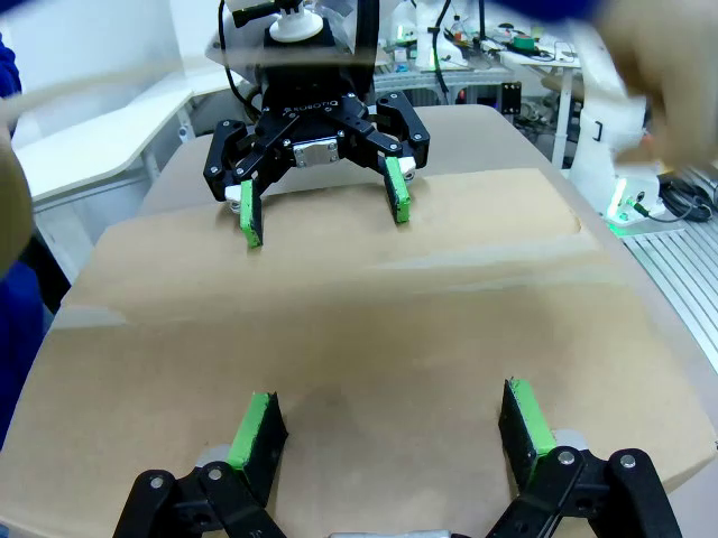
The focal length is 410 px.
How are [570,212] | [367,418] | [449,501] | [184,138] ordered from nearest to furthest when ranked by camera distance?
[449,501] < [367,418] < [570,212] < [184,138]

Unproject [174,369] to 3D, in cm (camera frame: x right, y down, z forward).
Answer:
(-8.5, 4.3, 17.1)

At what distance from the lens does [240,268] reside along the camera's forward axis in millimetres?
231

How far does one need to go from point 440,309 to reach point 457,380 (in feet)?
0.129

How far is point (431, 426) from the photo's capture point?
140 mm

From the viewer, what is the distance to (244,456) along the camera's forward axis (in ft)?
0.338

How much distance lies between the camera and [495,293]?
18.9 cm

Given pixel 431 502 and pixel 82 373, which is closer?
pixel 431 502

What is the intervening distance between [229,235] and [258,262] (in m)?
0.040

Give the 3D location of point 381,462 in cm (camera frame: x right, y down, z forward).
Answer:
(0.8, 6.5, 13.2)

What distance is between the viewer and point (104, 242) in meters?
0.270

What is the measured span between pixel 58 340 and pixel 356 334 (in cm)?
17.1

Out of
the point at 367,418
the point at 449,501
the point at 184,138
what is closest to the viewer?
the point at 449,501

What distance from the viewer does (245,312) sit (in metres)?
0.195

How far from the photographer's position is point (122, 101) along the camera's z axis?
5.727 feet

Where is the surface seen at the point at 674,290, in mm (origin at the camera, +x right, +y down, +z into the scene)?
(482, 25, 491)

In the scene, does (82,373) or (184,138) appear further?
(184,138)

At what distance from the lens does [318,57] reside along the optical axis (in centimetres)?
24.4

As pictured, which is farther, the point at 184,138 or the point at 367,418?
the point at 184,138

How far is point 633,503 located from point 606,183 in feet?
2.141

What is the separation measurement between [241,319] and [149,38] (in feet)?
8.608

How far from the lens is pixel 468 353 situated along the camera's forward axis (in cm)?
16.4

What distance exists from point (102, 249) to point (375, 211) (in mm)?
203
